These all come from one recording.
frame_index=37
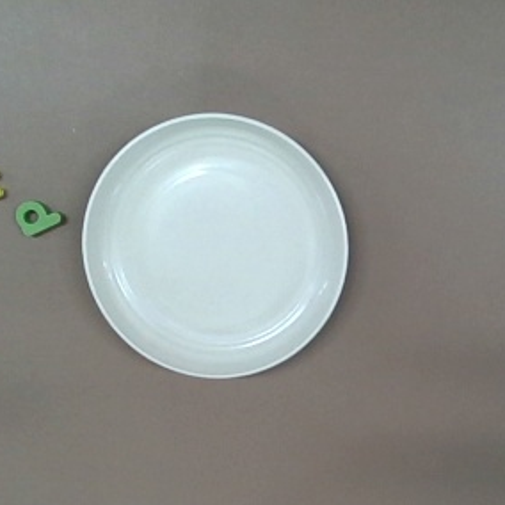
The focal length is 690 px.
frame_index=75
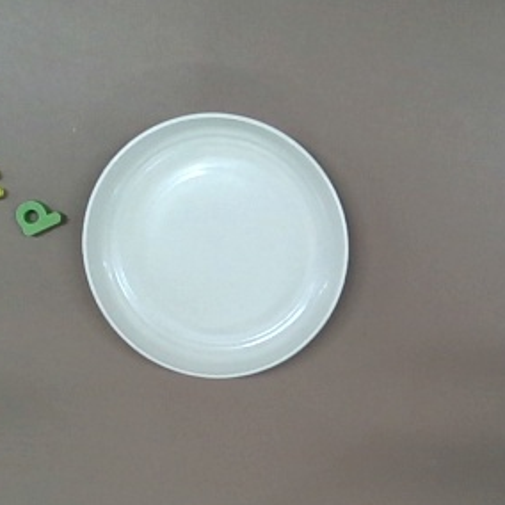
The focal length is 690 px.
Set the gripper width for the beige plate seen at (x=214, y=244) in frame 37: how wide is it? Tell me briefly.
Probably around 20.1 centimetres.
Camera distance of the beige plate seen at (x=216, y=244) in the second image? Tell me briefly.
Approximately 53.4 centimetres.
